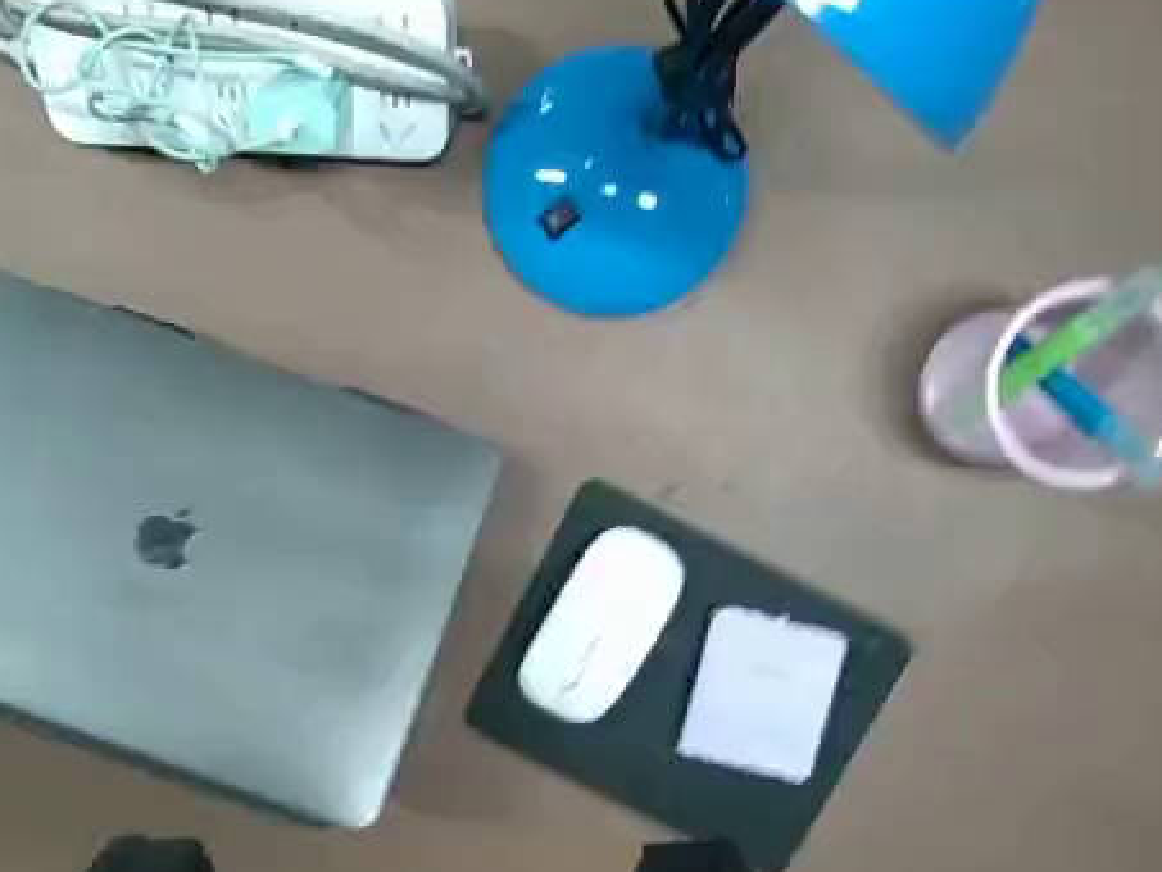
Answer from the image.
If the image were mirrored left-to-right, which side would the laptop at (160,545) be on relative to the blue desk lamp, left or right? right
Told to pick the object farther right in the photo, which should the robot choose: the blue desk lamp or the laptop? the blue desk lamp
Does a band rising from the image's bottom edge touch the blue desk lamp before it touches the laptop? no
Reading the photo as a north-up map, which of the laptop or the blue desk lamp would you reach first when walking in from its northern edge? the blue desk lamp
